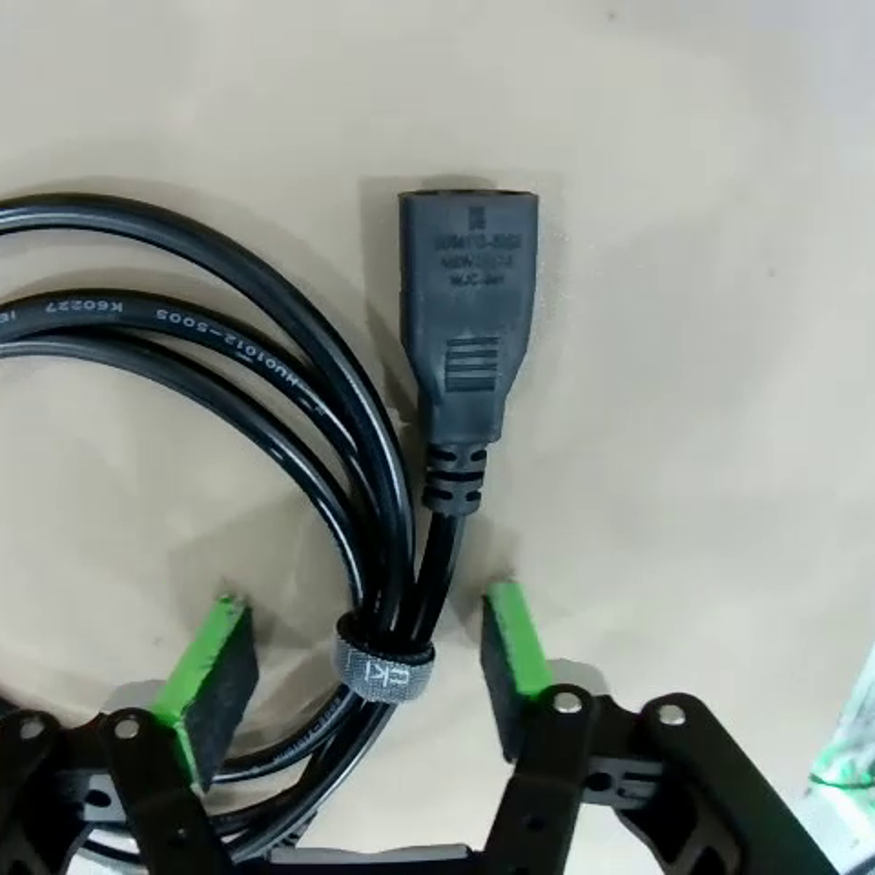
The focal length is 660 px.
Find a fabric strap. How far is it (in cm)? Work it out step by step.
Position in the image: (383, 666)
Endpoints: (336, 649), (427, 682)
Size in pixels = √((427 − 336)² + (682 − 649)²) = 97 px
Actual size ≈ 2.1 cm
Distance = focal length × actual size / size in pixels = 660 × 2.1 / 97 = 14.3 cm
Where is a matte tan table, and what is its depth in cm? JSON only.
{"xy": [735, 365], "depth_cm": 13.4}
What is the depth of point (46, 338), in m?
0.112
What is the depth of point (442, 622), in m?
0.154
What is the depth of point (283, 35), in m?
0.099
